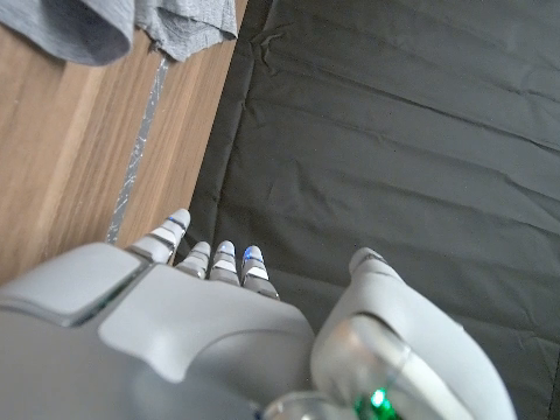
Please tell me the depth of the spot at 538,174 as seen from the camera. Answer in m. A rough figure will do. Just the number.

0.60

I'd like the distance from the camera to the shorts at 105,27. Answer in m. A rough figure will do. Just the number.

0.11

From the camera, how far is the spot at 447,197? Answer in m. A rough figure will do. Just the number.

0.56

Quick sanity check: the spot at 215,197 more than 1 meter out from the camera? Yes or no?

no

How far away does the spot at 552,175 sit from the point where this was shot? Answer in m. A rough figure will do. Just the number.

0.61

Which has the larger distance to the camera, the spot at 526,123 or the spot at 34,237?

spot at 526,123

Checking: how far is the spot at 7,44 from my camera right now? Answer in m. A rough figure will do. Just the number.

0.09

